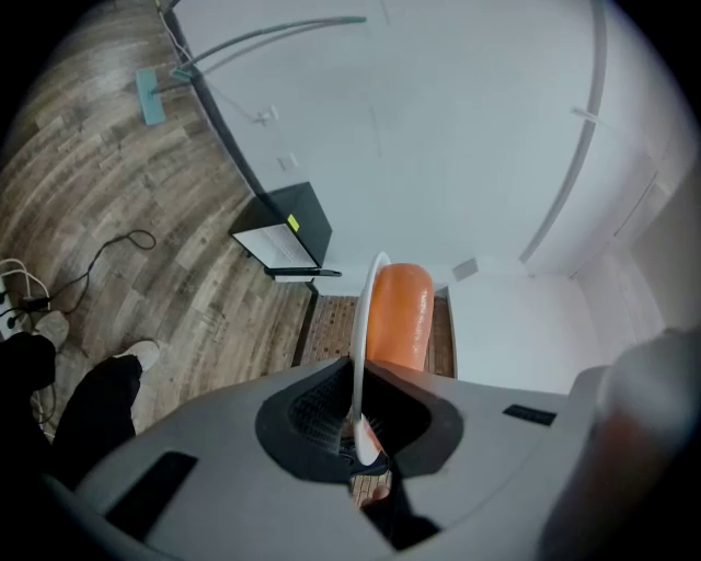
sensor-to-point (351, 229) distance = 47.0 inches.
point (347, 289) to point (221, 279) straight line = 43.7 inches.
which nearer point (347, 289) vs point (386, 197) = Point (386, 197).
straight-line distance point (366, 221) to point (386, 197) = 9.1 inches.
